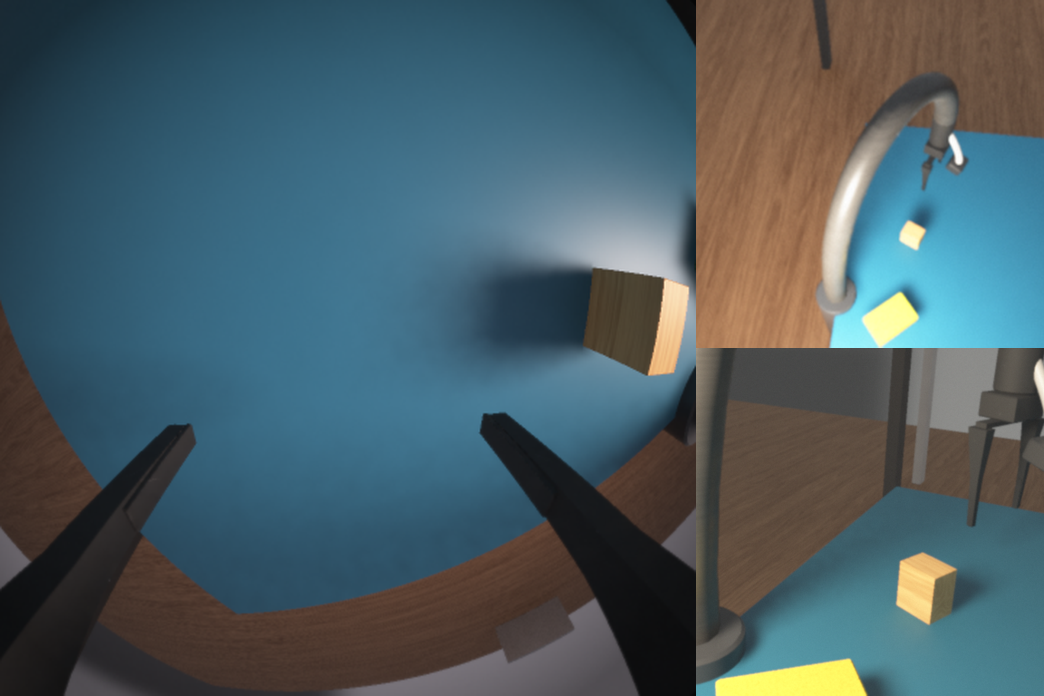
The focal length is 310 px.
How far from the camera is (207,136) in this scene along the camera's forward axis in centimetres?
10.4

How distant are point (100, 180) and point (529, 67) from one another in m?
0.233

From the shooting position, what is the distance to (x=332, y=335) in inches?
5.22

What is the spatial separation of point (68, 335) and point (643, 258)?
35.2cm

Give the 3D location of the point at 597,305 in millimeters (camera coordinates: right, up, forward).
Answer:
(135, 23, 128)

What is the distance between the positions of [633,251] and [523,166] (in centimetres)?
9.7

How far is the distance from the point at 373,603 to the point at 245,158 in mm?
2129

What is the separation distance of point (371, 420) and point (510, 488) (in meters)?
0.111

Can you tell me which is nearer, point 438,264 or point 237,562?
point 438,264

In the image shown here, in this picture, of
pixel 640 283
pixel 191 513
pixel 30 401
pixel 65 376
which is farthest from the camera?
pixel 30 401

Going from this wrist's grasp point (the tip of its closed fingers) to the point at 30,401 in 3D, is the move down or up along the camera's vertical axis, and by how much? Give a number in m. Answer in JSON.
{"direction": "down", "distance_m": 0.250}

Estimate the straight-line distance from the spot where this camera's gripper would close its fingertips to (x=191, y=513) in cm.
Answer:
14.6

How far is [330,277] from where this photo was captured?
0.126 m

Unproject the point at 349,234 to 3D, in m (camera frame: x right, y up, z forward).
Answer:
(0.001, 0.047, 0.121)

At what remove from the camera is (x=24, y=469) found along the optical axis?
1.091 meters

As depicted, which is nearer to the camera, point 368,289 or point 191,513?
point 368,289

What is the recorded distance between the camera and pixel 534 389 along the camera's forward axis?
14.6cm

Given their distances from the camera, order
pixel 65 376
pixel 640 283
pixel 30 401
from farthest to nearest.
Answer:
pixel 30 401
pixel 65 376
pixel 640 283

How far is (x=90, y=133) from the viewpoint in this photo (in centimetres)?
9.4

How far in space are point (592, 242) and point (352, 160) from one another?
0.134 m

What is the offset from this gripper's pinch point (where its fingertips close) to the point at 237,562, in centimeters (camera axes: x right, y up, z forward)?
(-7.6, -13.2, 8.9)

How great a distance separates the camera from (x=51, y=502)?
3.824 feet

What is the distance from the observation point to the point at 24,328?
120 millimetres

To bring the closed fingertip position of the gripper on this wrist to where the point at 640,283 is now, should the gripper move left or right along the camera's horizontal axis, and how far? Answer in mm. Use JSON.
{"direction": "right", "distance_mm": 139}

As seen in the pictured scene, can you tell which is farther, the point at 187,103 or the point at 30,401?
the point at 30,401

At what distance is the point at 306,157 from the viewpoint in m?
0.111

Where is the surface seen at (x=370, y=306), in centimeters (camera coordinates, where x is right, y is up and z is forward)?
(1.0, 1.7, 13.0)
